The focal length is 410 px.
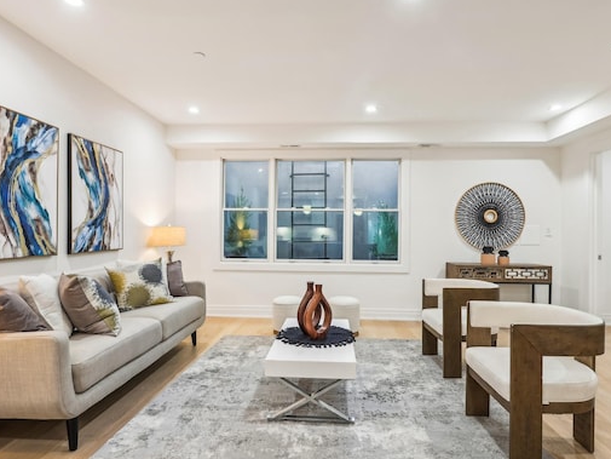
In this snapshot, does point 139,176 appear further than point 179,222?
No

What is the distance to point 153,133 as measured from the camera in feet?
16.5

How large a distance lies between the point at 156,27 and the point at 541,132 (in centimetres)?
471

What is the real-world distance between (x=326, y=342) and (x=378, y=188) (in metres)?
3.40

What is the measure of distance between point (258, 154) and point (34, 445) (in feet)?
14.1

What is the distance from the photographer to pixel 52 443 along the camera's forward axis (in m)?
2.28

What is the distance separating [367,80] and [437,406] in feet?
9.14

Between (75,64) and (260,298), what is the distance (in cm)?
359

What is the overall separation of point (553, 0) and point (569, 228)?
384 centimetres

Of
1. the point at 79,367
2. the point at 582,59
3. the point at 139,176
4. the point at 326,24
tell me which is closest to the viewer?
the point at 79,367

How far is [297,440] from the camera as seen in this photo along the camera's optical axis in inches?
92.2

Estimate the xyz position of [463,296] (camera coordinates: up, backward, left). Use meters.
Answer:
(-0.54, -3.32, -1.28)

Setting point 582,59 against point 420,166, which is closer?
point 582,59

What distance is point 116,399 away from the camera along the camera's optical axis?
2.93 meters

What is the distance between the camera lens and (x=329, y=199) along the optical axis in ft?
19.2

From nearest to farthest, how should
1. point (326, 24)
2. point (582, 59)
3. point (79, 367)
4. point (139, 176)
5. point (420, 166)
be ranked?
point (79, 367)
point (326, 24)
point (582, 59)
point (139, 176)
point (420, 166)

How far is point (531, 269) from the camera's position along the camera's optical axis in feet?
17.1

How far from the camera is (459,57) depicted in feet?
10.7

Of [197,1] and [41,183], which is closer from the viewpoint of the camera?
[197,1]

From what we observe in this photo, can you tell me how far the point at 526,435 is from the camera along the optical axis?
2.06 metres

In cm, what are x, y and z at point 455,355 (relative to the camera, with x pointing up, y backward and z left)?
(-103, -336, -123)

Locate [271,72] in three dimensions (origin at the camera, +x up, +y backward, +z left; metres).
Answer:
(1.40, -3.58, 0.30)

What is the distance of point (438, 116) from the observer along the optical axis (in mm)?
4970
